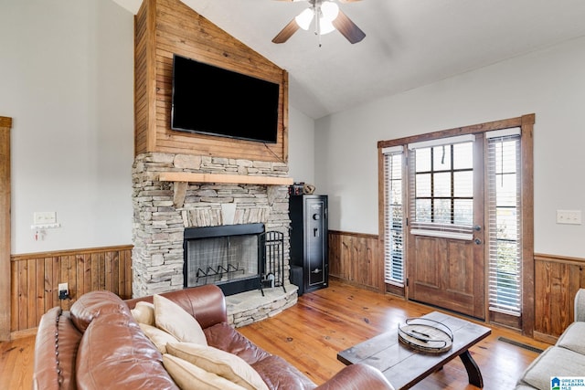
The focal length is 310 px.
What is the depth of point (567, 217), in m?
2.86
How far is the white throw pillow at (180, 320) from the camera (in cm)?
172.1
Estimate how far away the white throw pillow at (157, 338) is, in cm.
150.7
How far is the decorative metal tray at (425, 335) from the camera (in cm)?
210.7
